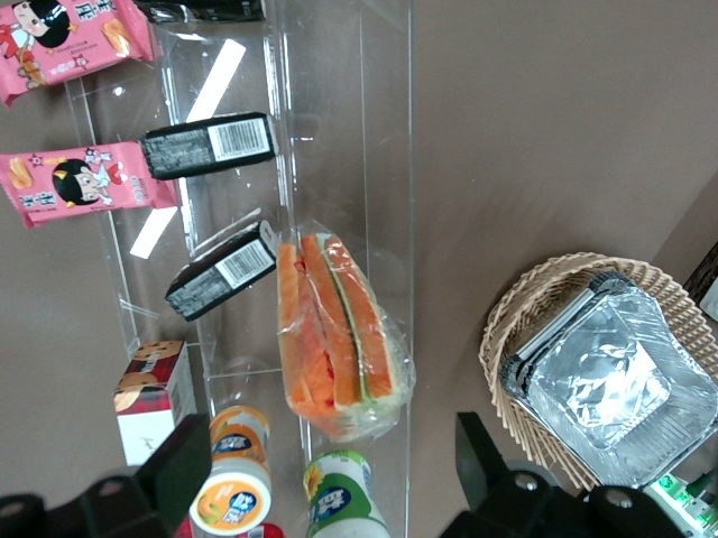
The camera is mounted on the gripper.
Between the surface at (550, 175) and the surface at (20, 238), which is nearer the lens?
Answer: the surface at (20, 238)
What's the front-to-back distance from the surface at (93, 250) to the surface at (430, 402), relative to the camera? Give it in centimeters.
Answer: 11.1cm
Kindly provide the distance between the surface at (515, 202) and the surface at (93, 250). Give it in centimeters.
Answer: 41.3cm
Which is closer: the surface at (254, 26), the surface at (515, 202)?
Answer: the surface at (254, 26)
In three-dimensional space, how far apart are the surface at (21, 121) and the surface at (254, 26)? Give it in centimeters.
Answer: 20.9cm
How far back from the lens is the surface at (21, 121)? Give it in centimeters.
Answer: 35.6cm
